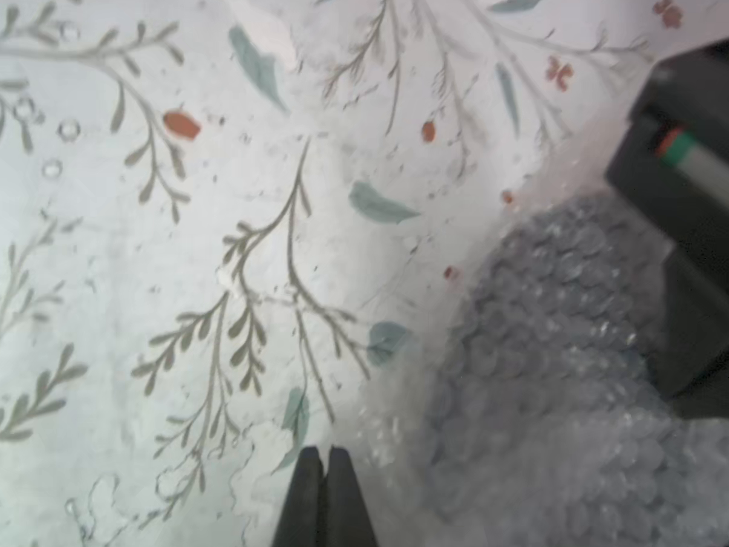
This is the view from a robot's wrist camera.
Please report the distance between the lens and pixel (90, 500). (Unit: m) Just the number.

0.101

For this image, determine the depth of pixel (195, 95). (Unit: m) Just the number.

0.121

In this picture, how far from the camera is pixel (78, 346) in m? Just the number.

0.103

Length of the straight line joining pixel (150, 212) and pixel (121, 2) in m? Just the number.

0.065

